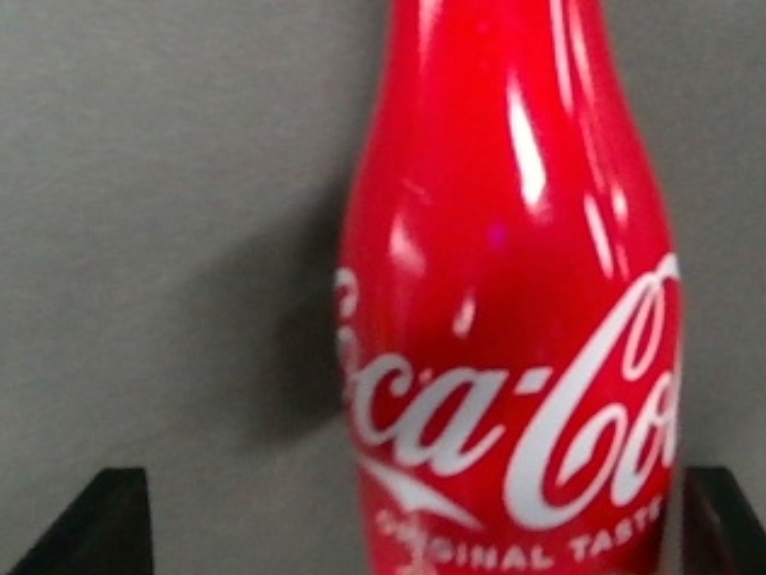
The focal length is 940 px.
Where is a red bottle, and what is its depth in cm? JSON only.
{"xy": [515, 287], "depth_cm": 11.9}
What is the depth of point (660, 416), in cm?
13.2
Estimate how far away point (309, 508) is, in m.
0.166
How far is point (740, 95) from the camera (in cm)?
15.7
